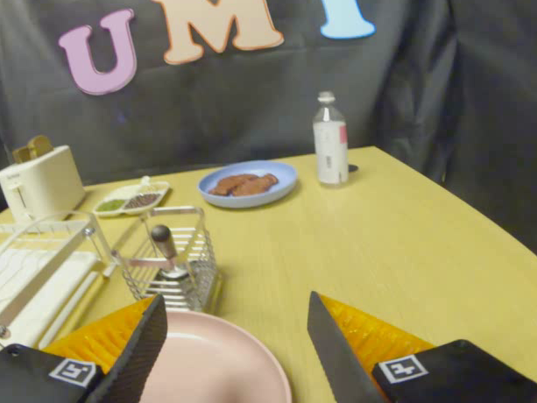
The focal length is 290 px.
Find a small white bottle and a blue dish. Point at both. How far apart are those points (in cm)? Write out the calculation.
Small white bottle: at (331, 142), depth ≈ 51.2 cm
Blue dish: at (257, 168), depth ≈ 64.9 cm
Offset in the image plane ≈ 13.9 cm
Depth offset = 64.9 - 51.2 = 13.7 cm
Straight-line distance = sqrt(offset in the image plane^2 + depth offset^2) = sqrt(13.9^2 + 13.7^2) = 19.5 cm
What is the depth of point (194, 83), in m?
0.78
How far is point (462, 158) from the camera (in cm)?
73.3
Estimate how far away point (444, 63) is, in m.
0.65
